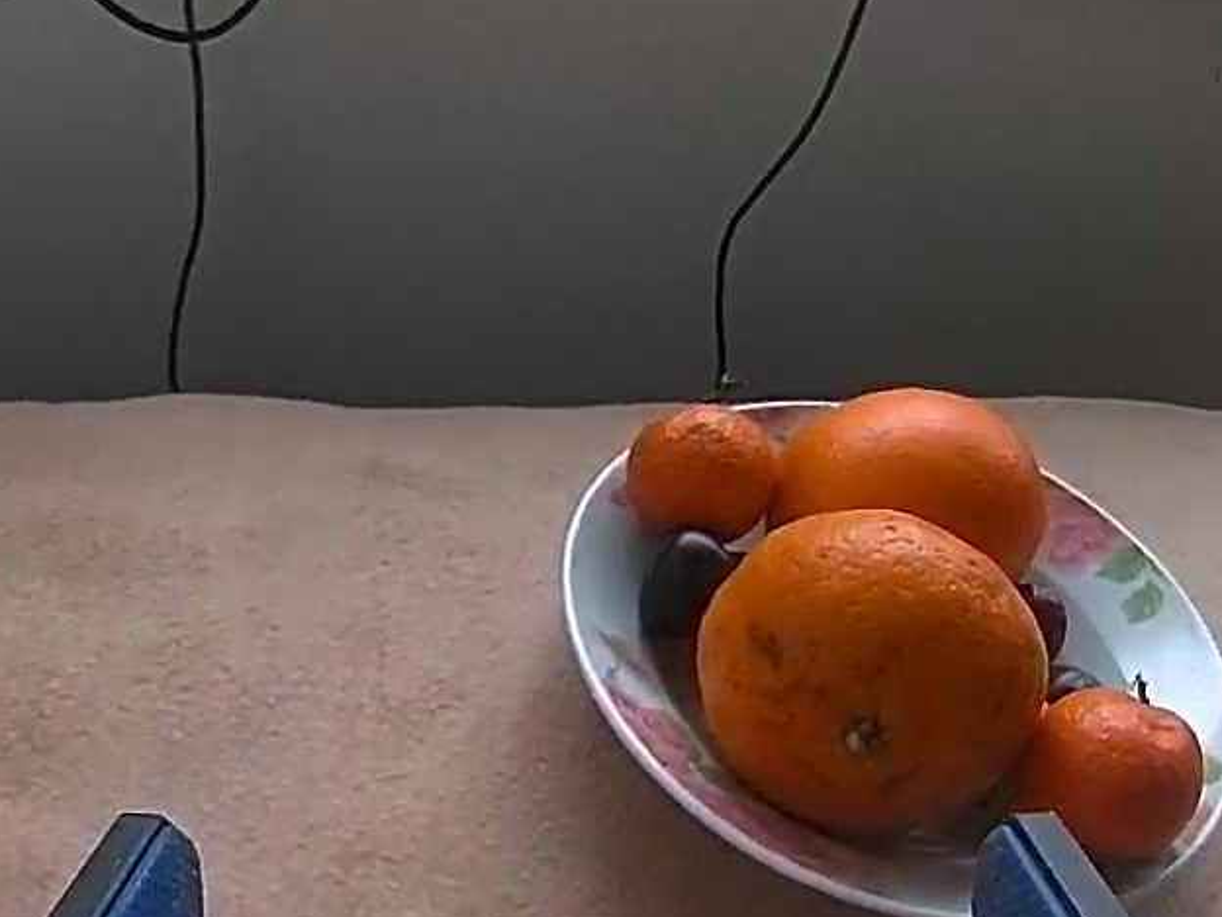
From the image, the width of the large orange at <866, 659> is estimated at 7.0 cm.
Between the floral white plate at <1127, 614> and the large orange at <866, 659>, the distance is 13.2 cm.
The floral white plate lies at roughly 31.4 cm from the camera.
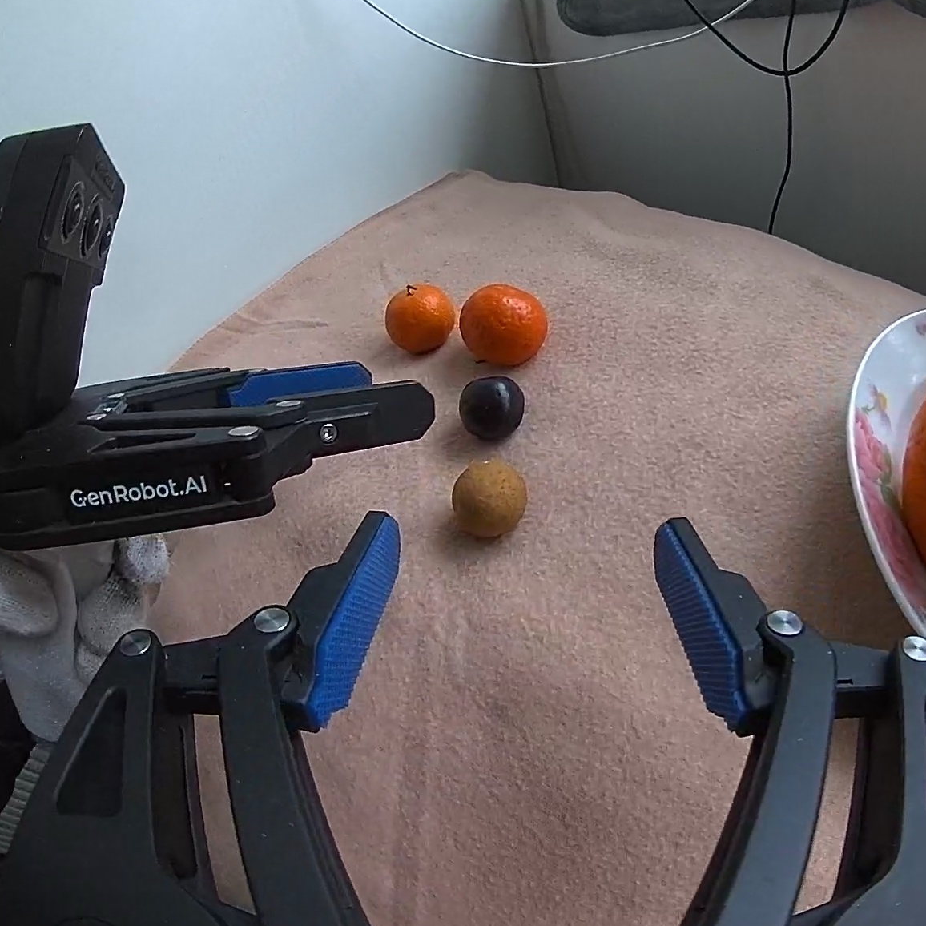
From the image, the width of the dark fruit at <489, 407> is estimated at 2.7 cm.
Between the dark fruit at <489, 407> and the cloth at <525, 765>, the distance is 13.4 cm.
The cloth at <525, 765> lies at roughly 11.4 cm from the camera.
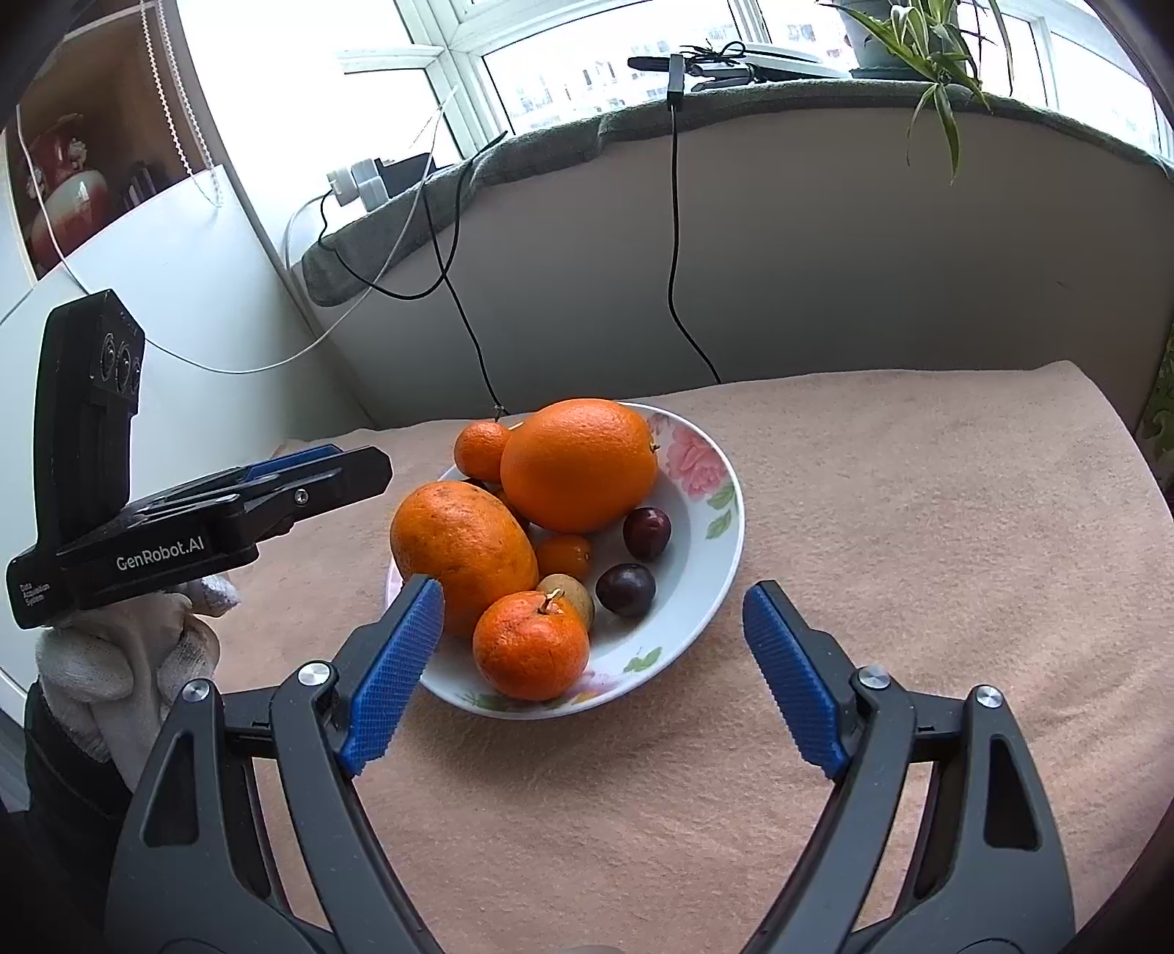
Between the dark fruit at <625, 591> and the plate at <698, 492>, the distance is 5.8 cm.
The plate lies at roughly 20.2 cm from the camera.
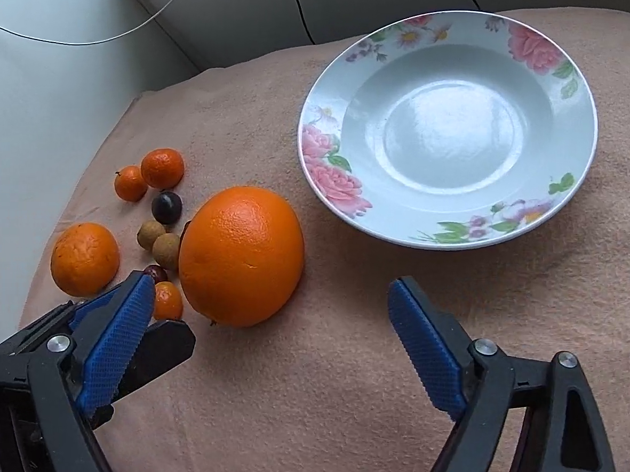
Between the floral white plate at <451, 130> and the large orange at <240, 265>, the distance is 14.2 cm.
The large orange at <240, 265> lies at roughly 14.4 cm from the camera.
